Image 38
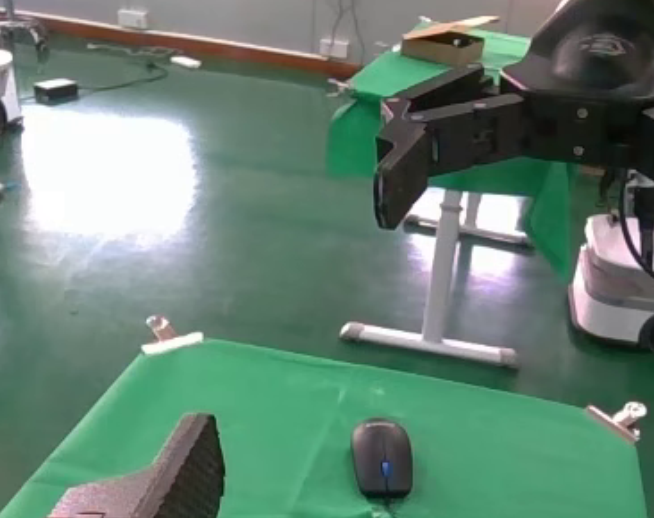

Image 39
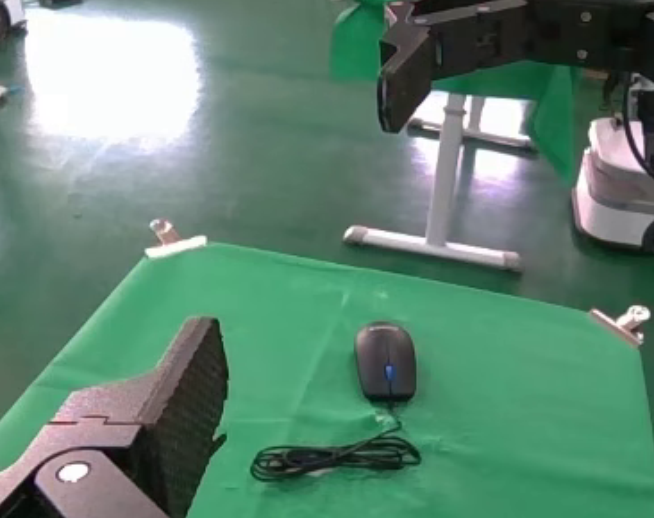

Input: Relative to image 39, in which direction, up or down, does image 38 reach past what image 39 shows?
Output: Up
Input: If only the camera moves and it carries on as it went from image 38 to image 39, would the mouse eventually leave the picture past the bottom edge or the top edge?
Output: The top edge
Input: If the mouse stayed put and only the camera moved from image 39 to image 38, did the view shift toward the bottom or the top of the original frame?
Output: The top
